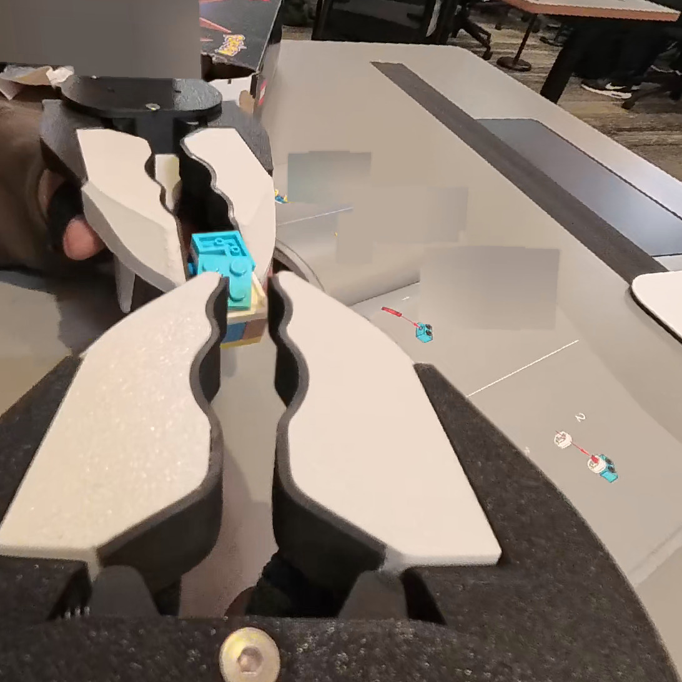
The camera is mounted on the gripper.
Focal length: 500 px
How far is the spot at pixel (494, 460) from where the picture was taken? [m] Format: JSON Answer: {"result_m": 0.084}
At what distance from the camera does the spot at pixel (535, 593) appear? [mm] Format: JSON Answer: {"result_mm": 68}
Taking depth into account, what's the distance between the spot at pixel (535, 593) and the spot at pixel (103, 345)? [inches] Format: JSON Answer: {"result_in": 3.1}
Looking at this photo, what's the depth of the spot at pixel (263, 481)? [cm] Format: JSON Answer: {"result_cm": 22.8}
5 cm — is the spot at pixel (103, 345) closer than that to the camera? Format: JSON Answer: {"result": false}
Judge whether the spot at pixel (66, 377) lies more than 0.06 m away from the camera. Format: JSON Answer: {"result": true}
